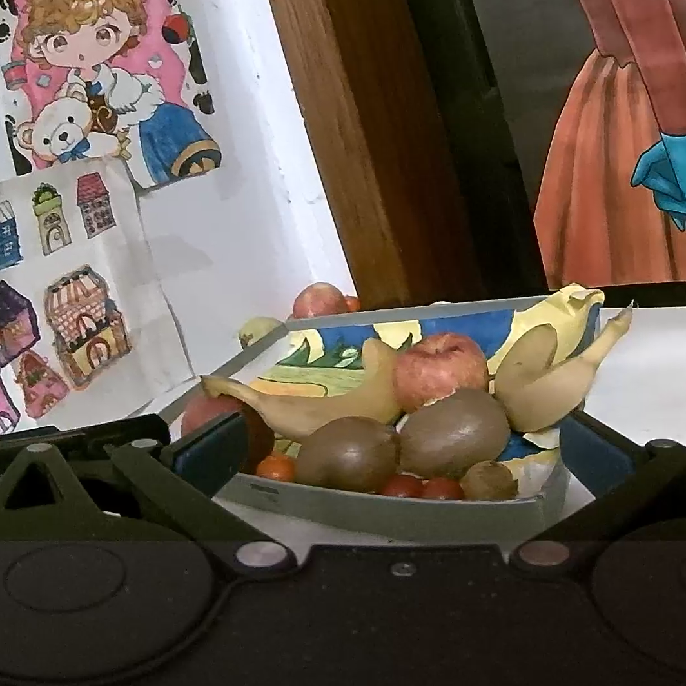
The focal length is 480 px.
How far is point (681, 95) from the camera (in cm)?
52.4
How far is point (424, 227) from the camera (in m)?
0.63
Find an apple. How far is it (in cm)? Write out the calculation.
Position in the image: (441, 371)
Edge pixels: (394, 381), (483, 354)
Size in the image = √((483 − 394)² + (381 − 354)²) = 93 px
Real size ≈ 6.3 cm
Depth = focal length × real size ÷ size in the image = 480 × 6.3 ÷ 93 = 32.5 cm
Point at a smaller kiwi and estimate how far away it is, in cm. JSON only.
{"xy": [489, 481], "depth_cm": 22.4}
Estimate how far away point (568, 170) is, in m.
0.65
